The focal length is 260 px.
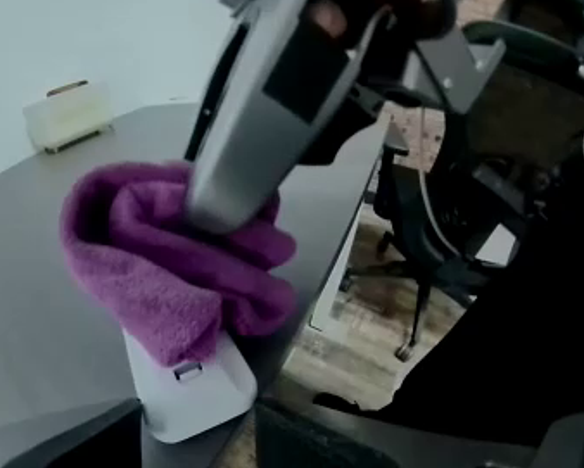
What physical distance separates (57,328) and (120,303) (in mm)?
90

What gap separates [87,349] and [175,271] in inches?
3.24

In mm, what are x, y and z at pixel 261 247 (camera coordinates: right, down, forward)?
(-13, 6, 120)

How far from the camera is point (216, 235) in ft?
0.35

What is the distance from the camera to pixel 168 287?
8.9 cm

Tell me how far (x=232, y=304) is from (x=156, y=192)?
60mm

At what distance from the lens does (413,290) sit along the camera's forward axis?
1.23m

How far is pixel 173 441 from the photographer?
7.3cm

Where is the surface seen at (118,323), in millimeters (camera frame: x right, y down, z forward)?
(-100, 53, 124)

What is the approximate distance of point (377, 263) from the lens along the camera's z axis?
1.34 m

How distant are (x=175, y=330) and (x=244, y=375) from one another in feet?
0.10

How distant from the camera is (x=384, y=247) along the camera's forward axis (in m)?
1.45

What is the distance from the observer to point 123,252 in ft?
0.28

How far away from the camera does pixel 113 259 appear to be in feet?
0.27

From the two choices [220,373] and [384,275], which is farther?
[384,275]

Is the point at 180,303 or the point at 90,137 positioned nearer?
the point at 180,303

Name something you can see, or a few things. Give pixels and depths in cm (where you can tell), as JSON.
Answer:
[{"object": "office chair", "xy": [448, 182]}, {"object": "cloth", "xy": [152, 252], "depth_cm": 9.3}]

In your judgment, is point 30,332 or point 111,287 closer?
point 111,287
